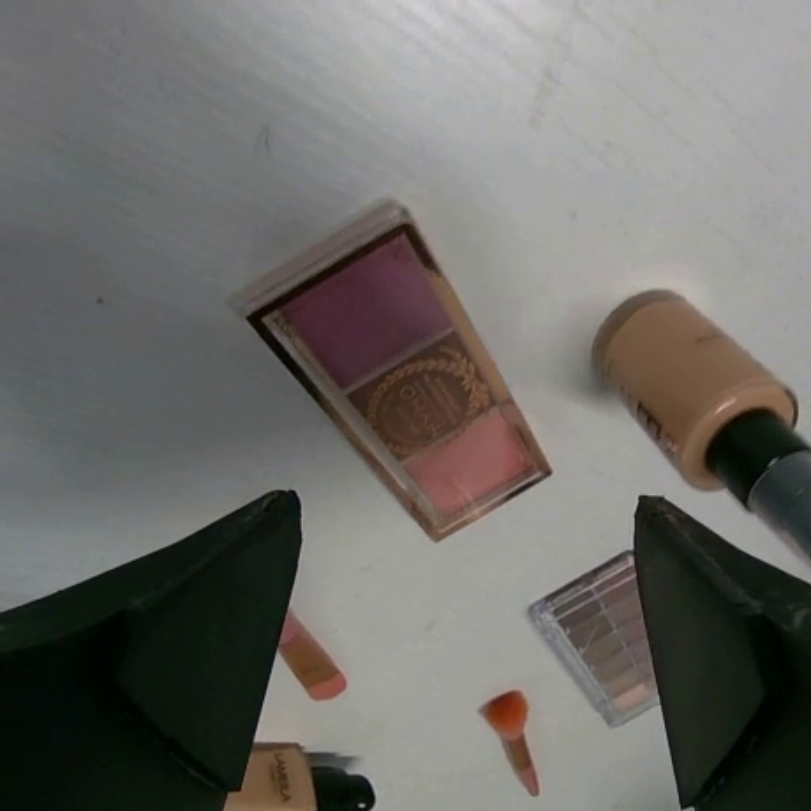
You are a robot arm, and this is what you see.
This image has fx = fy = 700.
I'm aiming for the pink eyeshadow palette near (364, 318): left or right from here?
The pink eyeshadow palette near (364, 318) lies to the gripper's left.

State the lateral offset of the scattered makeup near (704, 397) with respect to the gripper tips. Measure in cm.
To line the gripper up with the scattered makeup near (704, 397), it needs to move 6.0 centimeters right.

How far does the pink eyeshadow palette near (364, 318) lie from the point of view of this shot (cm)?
Judging by eye, the pink eyeshadow palette near (364, 318) is 17.2 centimeters from the camera.

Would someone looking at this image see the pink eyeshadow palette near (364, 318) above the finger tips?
Yes.

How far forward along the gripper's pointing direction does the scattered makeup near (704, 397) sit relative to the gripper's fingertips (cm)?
The forward offset of the scattered makeup near (704, 397) from the gripper's fingertips along the approach axis is 3.6 centimeters.

